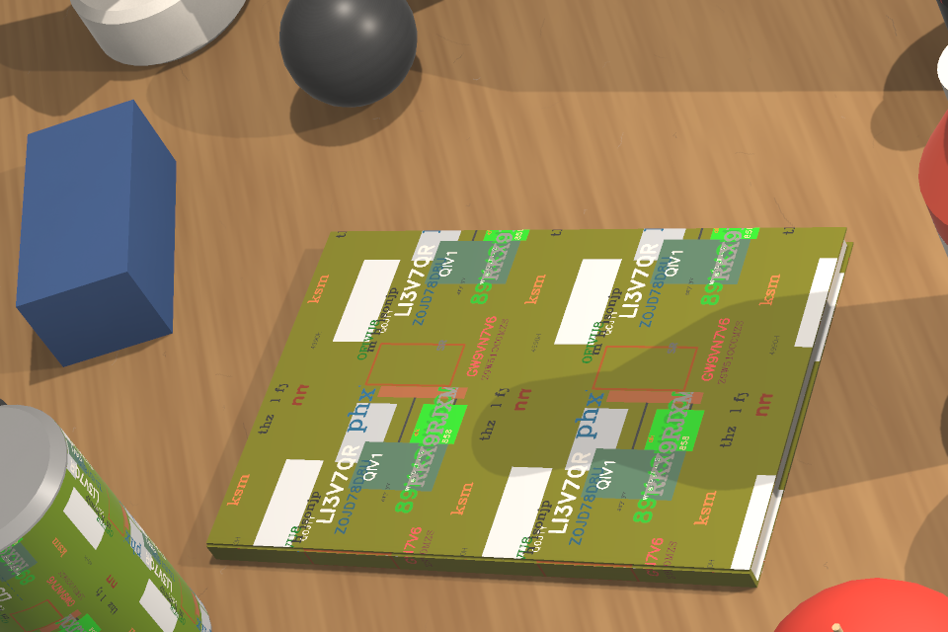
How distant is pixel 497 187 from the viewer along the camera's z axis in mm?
1183

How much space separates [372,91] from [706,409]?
0.771ft

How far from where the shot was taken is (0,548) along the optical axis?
0.99 m

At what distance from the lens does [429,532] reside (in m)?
1.07

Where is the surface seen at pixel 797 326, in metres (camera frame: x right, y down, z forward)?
(0.115, 0.004, 1.067)

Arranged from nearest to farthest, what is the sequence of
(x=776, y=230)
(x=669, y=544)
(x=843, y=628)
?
(x=843, y=628)
(x=669, y=544)
(x=776, y=230)

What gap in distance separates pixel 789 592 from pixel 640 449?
0.08m

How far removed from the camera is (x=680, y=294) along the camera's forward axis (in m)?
1.10

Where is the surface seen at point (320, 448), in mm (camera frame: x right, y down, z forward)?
(-57, 50, 1118)

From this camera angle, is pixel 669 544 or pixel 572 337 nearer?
pixel 669 544

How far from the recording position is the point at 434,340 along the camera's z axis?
44.52 inches

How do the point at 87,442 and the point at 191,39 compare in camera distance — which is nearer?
the point at 87,442

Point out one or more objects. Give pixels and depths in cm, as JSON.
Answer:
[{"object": "ball", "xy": [348, 47], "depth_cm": 120.1}, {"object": "book", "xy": [539, 403], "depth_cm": 109.1}]

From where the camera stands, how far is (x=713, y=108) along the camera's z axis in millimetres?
1165

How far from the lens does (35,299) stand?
3.884 feet

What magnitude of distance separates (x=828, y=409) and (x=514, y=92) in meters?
0.23

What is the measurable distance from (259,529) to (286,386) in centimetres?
6.6

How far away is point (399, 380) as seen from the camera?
112.5 cm
